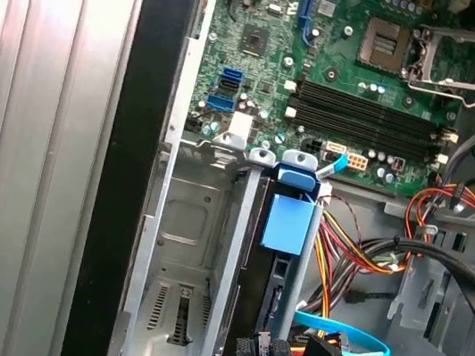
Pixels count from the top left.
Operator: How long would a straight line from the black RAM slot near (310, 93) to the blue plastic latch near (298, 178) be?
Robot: It's about 16.3 cm.
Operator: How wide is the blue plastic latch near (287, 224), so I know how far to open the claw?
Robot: Probably around 2.0 cm.
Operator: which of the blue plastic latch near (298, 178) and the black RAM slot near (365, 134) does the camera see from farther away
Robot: The black RAM slot, it's more distant.
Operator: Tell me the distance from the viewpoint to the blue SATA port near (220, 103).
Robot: The camera is 29.1 cm from the blue SATA port near (220, 103).
